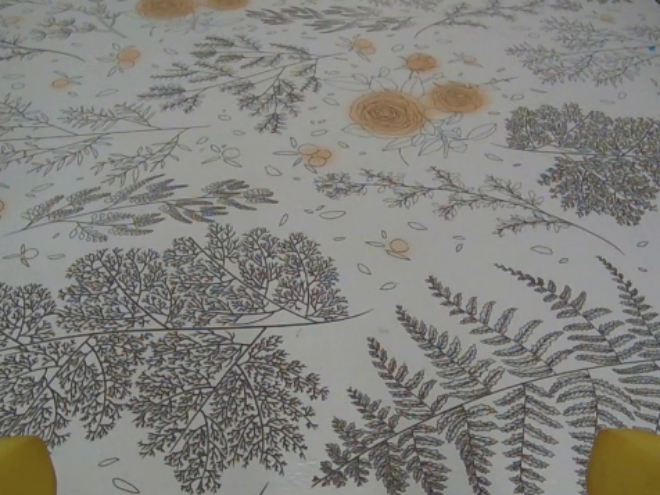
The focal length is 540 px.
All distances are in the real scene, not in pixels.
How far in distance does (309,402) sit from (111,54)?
0.247 m

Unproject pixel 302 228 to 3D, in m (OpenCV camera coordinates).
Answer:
(-0.012, -0.008, 0.228)

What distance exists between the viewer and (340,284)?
0.209m

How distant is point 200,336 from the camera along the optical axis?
0.191 meters

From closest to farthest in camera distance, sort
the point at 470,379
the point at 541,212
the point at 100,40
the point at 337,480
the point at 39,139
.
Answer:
the point at 337,480 < the point at 470,379 < the point at 541,212 < the point at 39,139 < the point at 100,40

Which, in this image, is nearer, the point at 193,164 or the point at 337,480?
the point at 337,480

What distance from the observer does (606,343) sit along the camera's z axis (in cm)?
19.6

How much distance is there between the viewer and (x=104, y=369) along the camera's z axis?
18.0cm

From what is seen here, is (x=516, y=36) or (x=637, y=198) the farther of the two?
(x=516, y=36)

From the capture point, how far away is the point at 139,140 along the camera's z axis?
10.31 inches

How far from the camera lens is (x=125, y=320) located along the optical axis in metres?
0.193

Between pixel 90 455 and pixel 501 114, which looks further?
pixel 501 114

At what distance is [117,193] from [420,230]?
0.134 m

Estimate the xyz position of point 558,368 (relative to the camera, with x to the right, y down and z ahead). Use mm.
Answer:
(79, 42, 188)

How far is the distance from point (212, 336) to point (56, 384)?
0.176 ft

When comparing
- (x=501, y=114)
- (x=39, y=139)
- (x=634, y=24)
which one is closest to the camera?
(x=39, y=139)

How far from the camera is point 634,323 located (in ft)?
0.663

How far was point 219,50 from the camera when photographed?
0.321 meters

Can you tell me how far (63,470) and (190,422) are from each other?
0.129ft

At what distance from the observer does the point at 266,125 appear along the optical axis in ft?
0.898

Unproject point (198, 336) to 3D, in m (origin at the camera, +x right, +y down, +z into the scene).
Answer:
(-0.047, 0.032, 0.191)

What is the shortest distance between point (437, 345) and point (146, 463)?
103 mm

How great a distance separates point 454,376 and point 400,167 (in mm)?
109
